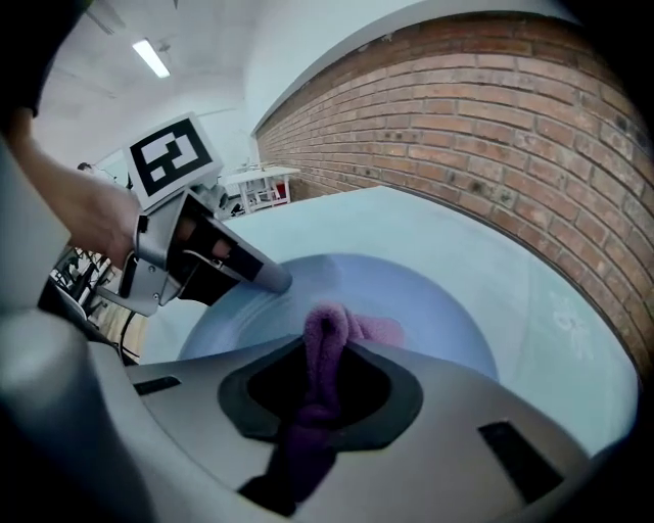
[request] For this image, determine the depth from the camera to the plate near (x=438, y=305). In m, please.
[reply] 0.125
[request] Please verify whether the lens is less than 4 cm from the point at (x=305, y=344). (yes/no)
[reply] no
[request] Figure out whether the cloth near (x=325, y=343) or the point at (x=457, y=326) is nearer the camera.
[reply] cloth near (x=325, y=343)
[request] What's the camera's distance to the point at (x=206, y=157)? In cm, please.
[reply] 7.6
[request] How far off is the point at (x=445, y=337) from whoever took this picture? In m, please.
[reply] 0.114
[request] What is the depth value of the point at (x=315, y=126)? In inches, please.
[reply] 35.5
